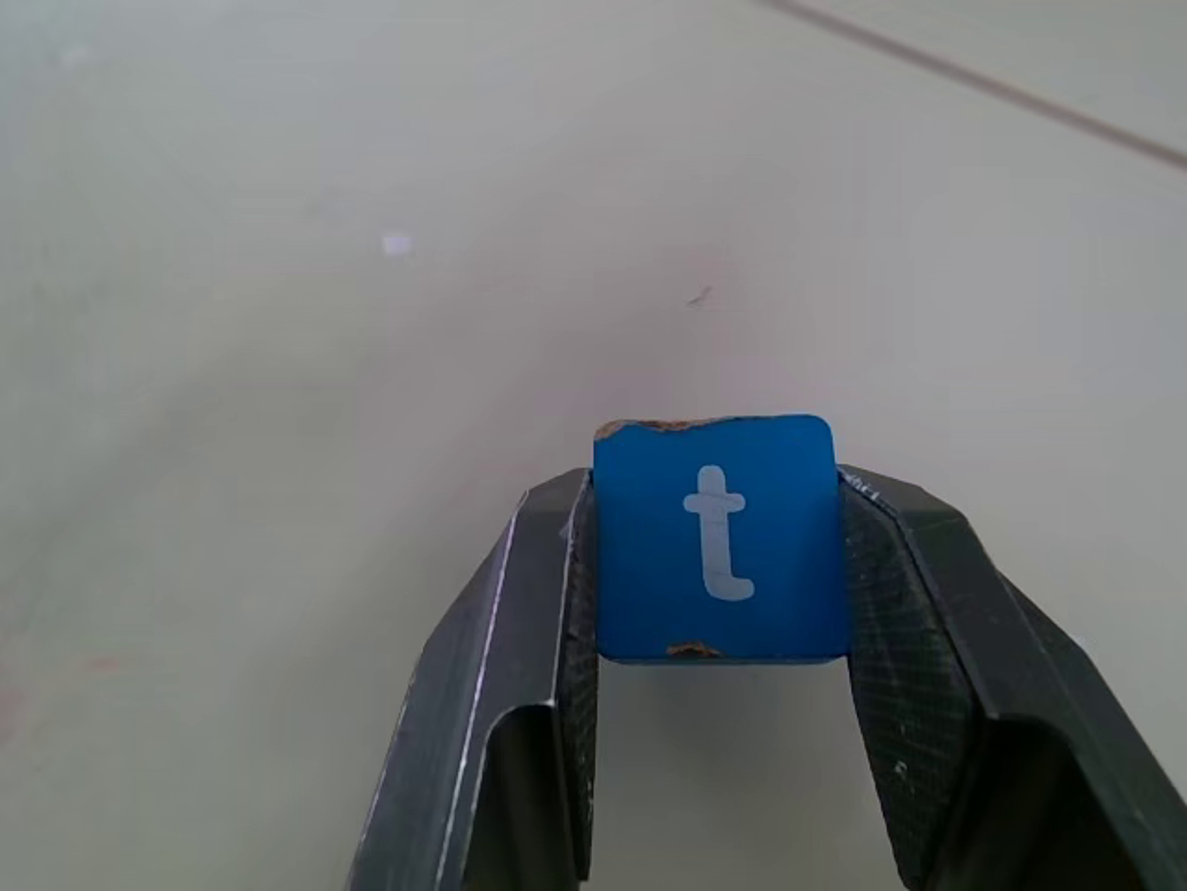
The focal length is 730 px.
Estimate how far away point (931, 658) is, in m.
0.064
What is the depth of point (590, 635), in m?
0.080
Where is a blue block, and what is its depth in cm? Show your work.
Pixel: (718, 511)
Opposite edges: (718, 420), (724, 657)
Span in pixels = √((724 - 718)² + (657 - 420)²) = 237 px
True span ≈ 3.1 cm
Depth = focal length × true span / span in pixels = 730 × 3.1 / 237 = 9.5 cm
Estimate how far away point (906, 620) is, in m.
0.069
